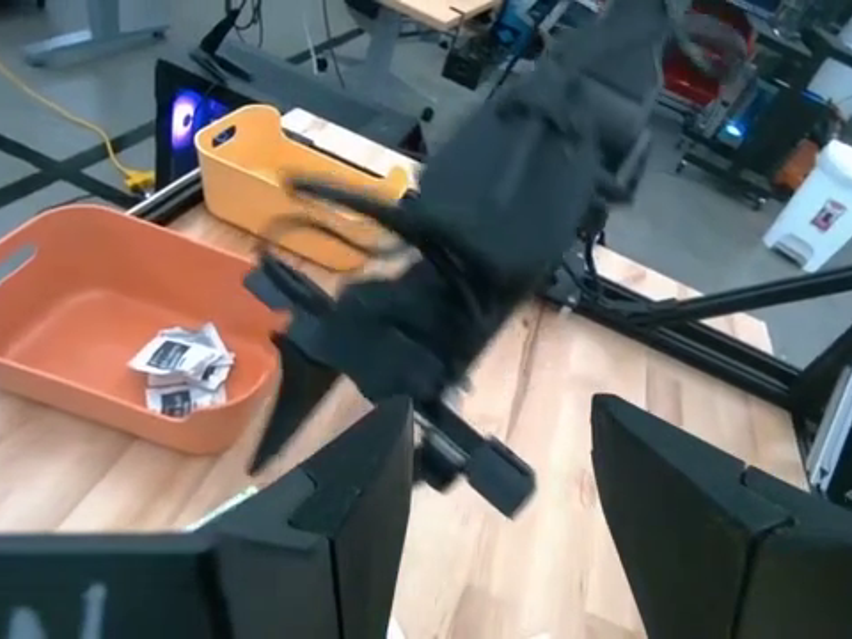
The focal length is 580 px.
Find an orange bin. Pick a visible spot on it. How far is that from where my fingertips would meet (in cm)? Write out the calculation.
Where the fingertips would meet: at (507, 425), depth: about 11.0 cm
Orange bin: at (64, 299), depth: about 45.0 cm
Ahead = object depth - fingertip depth = 45.0 - 11.0 = 34.0 cm
Right of the fingertips: about -31.7 cm
Down from the fingertips: about -3.9 cm
Total distance = sqrt(ahead^2 + right^2 + down^2) = sqrt(34.0^2 + (-31.7)^2 + (-3.9)^2) = 46.6 cm
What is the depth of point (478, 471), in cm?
26.0
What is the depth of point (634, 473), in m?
0.09
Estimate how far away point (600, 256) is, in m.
0.80
